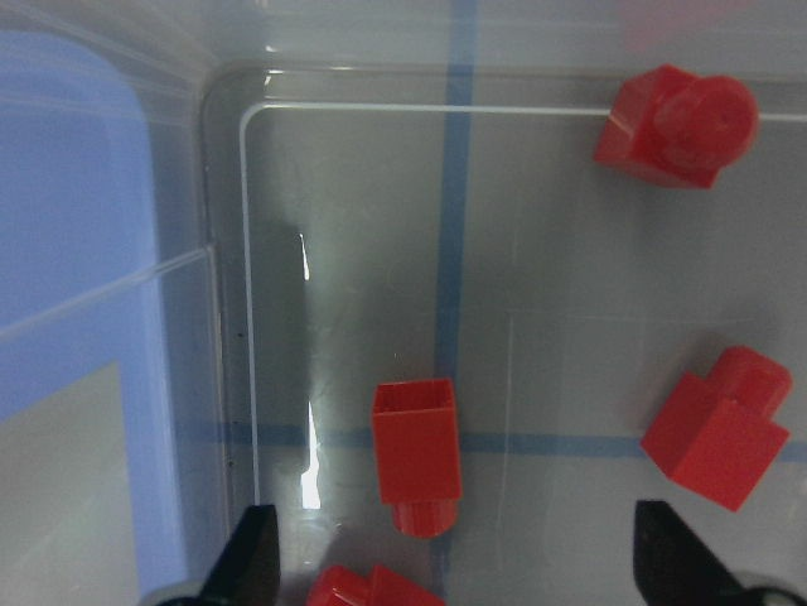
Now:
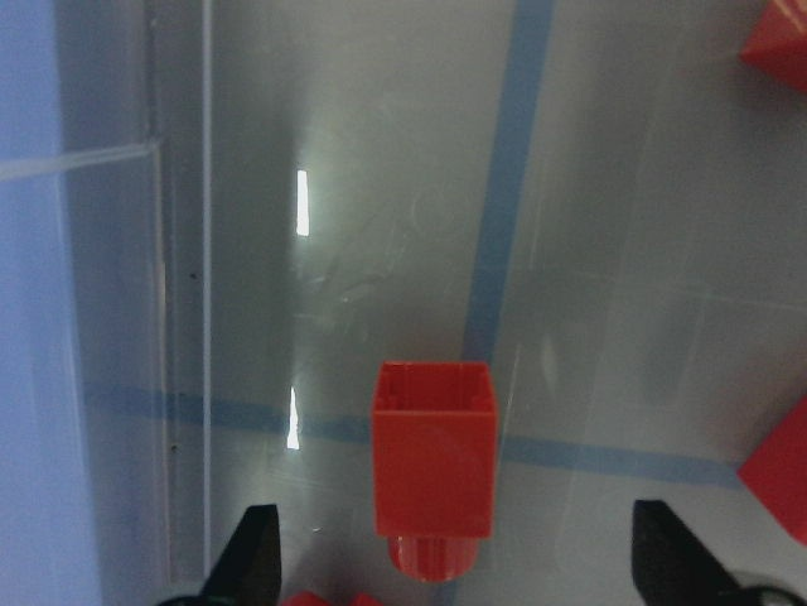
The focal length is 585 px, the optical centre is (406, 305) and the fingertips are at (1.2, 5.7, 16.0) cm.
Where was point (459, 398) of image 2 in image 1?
[433, 403]
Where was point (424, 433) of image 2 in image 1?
[407, 426]
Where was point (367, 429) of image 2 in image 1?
[372, 436]
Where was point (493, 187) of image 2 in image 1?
[443, 256]
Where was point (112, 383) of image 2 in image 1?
[191, 418]
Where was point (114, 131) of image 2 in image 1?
[187, 243]
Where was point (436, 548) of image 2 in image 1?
[426, 510]
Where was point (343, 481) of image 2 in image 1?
[358, 477]
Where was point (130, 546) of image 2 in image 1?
[205, 532]
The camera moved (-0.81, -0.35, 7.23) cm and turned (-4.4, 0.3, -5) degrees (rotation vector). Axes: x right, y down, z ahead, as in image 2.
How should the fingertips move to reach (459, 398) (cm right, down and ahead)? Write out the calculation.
Same point in image 1: (433, 403)
Lens distortion: small
With the camera's turn undone = (433, 403) rotated by (4.4, -0.3, 5) degrees = (423, 359)
Shift in y = 359 − 398 = -39 px
Pixels from centre = 359 − 305 = 54 px
Depth = (focal length × move down − pixels from centre × move ahead) ÷ shift = (585 × (-0.35) − 54 × 7.23) ÷ (-39) = (-204.75 − 390.42) ÷ (-39) = -595.17 ÷ (-39) = 15.3 cm
Right of the camera = (x − centre x) × depth ÷ focal length = (459 − 406) × 15.3 ÷ 585 = 1.4 cm
Down from the camera = (y − centre y) × depth ÷ focal length = (398 − 305) × 15.3 ÷ 585 = 2.4 cm
From the fingertips = (right, down, depth) − fingertips = (1.4, 2.4, 15.3) − (1.2, 5.7, 16.0) = (0.2, -3.3, -0.7) cm
Between the fingers? no
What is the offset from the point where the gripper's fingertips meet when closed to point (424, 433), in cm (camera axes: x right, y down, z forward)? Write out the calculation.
Same point in image 1: (407, 426)
Lens distortion: small
With the camera's turn undone = (407, 426) rotated by (4.4, -0.3, 5) degrees = (395, 379)
Shift in y = 379 − 433 = -54 px
Pixels from centre = 379 − 305 = 74 px
Depth = (focal length × move down − pixels from centre × move ahead) ÷ shift = (585 × (-0.35) − 74 × 7.23) ÷ (-54) = (-204.75 − 535.02) ÷ (-54) = -739.77 ÷ (-54) = 13.7 cm
Right of the camera = (x − centre x) × depth ÷ focal length = (424 − 406) × 13.7 ÷ 585 = 0.4 cm
Down from the camera = (y − centre y) × depth ÷ focal length = (433 − 305) × 13.7 ÷ 585 = 3.0 cm
From the fingertips = (right, down, depth) − fingertips = (0.4, 3.0, 13.7) − (1.2, 5.7, 16.0) = (-0.8, -2.7, -2.3) cm
Between the fingers? no
